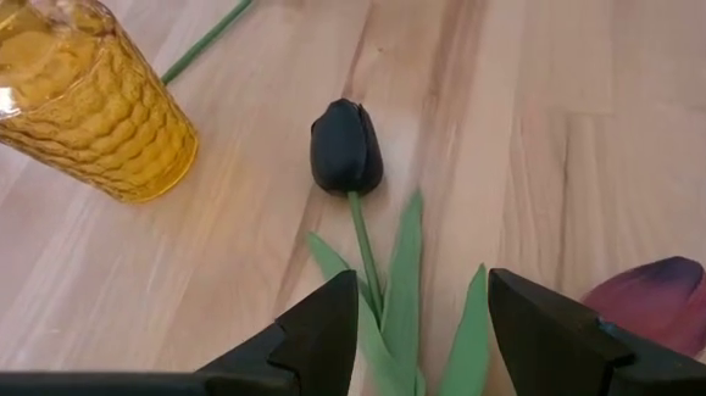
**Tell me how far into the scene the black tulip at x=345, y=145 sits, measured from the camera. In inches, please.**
Roughly 6.9 in.

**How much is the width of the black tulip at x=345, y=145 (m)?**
It's about 0.031 m across.

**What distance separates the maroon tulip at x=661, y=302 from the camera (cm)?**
I'd estimate 12.4 cm.

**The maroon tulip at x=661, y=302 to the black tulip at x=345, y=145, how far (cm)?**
Roughly 13.1 cm in a straight line.

